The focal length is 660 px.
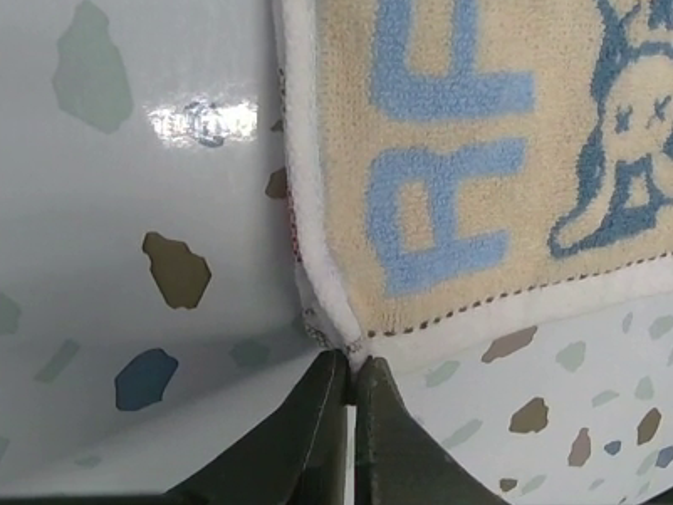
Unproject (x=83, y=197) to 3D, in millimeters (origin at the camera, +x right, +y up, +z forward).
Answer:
(-45, 10, 121)

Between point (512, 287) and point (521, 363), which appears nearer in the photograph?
point (512, 287)

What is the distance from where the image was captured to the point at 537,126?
5.90 inches

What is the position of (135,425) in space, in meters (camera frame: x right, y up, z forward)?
(-0.044, -0.038, 0.146)

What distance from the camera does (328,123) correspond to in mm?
129

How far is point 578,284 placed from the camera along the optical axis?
0.599 feet

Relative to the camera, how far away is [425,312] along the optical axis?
0.158 meters

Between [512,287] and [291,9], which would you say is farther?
[512,287]

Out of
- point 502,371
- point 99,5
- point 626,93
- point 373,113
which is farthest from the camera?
point 502,371

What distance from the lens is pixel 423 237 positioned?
0.148 metres

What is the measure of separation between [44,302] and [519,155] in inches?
4.15

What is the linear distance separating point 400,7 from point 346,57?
14 millimetres

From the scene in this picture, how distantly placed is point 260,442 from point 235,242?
54 mm

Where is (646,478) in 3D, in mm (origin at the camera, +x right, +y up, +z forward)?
(138, -101, 278)

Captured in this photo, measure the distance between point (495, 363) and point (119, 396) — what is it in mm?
108

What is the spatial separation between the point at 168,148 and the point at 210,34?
0.073 ft

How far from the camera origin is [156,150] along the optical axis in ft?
0.406

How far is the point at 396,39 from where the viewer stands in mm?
127

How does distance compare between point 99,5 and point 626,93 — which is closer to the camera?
point 99,5

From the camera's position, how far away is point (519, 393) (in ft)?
0.681

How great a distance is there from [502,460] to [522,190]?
0.107 meters

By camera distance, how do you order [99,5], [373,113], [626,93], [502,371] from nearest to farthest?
[99,5] < [373,113] < [626,93] < [502,371]

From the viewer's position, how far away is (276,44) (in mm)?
125
